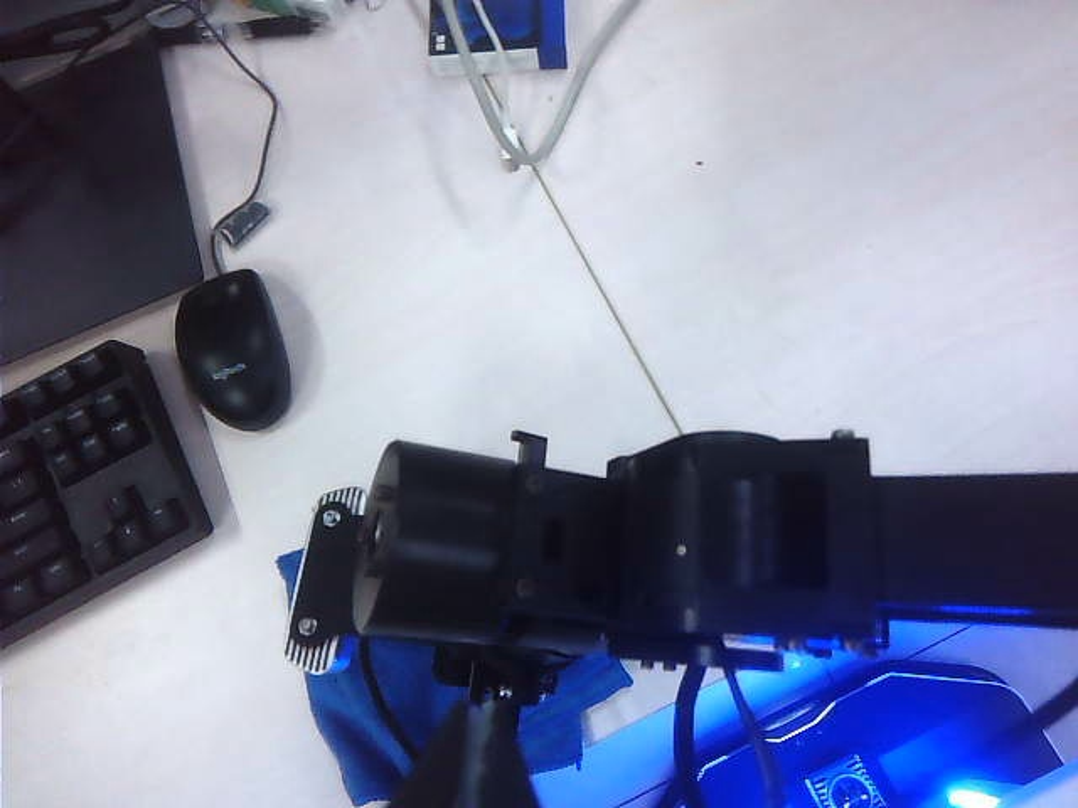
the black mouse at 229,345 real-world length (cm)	10.5
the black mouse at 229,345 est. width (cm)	6.0
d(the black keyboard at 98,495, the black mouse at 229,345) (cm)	11.5
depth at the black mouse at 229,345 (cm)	47.1
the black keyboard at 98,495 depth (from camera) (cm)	45.4
